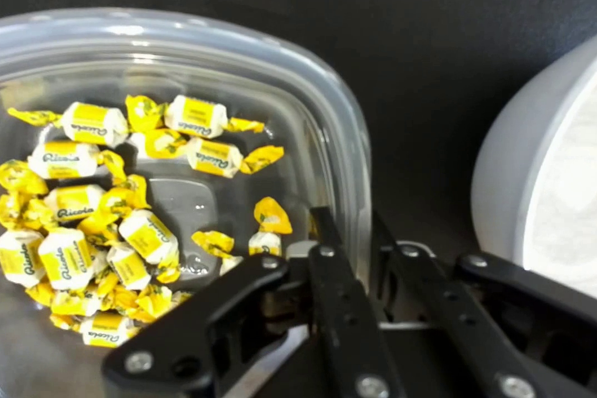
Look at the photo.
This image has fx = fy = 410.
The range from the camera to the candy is 17.7 cm.
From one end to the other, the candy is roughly 2.8 cm.
